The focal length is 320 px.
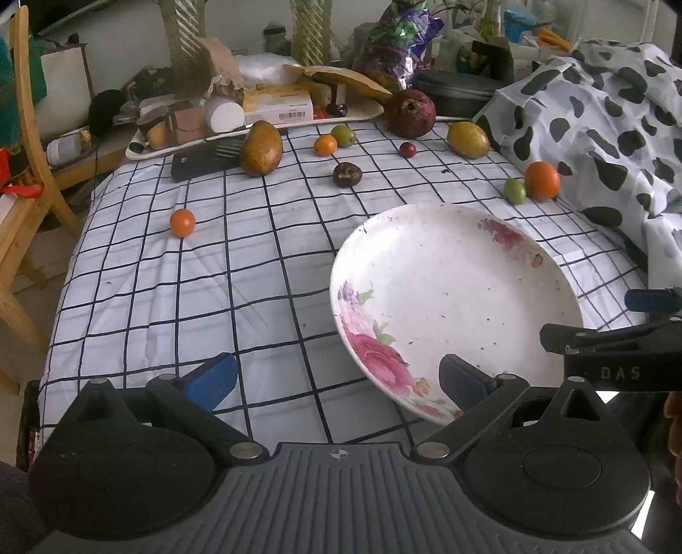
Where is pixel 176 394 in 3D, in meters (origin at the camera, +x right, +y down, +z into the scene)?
(-0.048, 0.033, 0.082)

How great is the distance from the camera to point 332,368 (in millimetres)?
206

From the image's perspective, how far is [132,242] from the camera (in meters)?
0.28

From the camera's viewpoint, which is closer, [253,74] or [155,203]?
[155,203]

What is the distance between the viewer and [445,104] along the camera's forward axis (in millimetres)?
446

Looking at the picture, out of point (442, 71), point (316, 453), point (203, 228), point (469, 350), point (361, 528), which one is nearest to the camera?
point (361, 528)

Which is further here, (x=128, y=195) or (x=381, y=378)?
(x=128, y=195)

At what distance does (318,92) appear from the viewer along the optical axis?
0.47 metres

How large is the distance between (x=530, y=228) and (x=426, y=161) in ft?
0.53

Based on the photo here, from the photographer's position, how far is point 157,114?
400mm

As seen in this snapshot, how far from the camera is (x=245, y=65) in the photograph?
0.45 meters

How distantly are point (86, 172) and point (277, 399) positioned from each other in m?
0.84

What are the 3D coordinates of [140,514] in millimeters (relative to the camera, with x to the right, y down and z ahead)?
(-34, 40, 35)

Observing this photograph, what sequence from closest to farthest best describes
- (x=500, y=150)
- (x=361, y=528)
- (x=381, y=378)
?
1. (x=361, y=528)
2. (x=381, y=378)
3. (x=500, y=150)

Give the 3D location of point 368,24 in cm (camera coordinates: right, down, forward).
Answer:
(9.2, -78.8, 72.3)

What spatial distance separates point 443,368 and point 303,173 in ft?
0.97

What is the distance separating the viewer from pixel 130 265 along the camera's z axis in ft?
0.85

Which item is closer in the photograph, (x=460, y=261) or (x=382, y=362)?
(x=382, y=362)

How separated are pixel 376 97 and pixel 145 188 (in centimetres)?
39.6

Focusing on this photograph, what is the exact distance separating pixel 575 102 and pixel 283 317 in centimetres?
58.9

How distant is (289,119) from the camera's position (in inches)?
17.14

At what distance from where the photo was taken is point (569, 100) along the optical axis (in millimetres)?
373

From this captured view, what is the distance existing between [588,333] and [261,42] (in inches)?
42.46
